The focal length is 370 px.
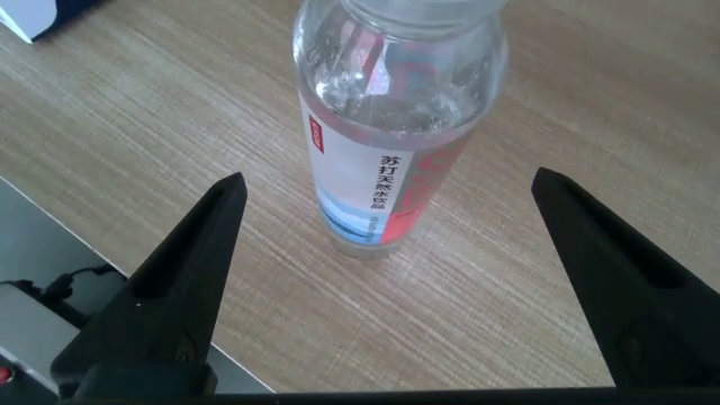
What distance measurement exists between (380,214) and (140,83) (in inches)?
9.05

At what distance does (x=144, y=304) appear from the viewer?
7.3 cm

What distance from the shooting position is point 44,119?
25.5cm

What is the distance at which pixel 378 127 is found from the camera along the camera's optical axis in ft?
0.32

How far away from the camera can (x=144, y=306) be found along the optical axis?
0.238 feet

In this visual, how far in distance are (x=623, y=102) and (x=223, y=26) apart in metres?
0.32

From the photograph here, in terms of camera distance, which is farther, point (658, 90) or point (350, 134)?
point (658, 90)

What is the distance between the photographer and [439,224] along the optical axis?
24.4 centimetres

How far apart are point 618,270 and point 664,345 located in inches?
0.68

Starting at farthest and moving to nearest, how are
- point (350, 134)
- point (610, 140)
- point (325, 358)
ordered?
point (610, 140), point (325, 358), point (350, 134)

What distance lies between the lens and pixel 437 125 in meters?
0.10

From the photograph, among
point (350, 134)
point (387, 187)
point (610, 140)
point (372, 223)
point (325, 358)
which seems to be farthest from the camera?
point (610, 140)

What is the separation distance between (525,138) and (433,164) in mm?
188

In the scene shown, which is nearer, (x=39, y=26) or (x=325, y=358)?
(x=325, y=358)

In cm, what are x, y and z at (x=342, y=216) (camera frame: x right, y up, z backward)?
(-0.6, -0.7, -16.0)

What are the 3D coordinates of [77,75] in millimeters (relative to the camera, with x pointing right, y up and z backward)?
(-208, 93, -268)

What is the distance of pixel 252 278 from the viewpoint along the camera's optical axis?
228 mm

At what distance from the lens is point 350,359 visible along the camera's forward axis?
8.49 inches

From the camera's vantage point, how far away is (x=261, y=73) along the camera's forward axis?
10.88 inches

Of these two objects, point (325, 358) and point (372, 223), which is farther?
point (325, 358)

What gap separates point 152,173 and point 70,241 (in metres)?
0.07

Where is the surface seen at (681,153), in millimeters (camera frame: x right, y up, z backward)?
(243, 36, -269)
